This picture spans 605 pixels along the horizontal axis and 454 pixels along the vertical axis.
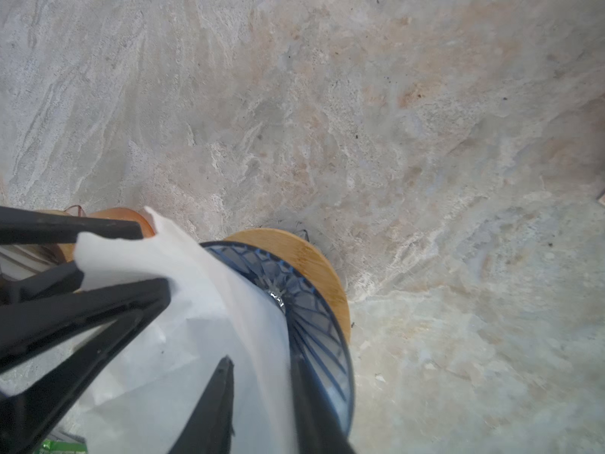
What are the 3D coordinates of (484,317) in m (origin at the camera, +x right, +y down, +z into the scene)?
(0.147, 0.070, 0.237)

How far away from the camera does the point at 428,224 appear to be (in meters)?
0.24

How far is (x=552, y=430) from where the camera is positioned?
0.767 ft

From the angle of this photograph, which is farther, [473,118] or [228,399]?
[473,118]

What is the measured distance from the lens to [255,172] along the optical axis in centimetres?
25.7

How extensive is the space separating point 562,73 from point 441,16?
97mm

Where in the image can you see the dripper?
(311, 307)

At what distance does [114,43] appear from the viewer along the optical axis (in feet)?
0.90

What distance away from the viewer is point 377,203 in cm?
24.5

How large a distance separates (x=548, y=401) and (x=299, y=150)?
0.28m

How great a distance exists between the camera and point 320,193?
0.821ft

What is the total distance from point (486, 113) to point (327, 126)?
0.12m

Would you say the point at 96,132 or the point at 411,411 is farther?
the point at 96,132

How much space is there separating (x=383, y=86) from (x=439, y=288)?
17.3cm

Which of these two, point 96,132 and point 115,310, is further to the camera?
point 96,132

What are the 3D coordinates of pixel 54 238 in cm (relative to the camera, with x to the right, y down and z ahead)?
(-10.1, 0.4, 8.9)

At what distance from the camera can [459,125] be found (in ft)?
0.77

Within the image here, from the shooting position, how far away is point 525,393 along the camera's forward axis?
0.771ft
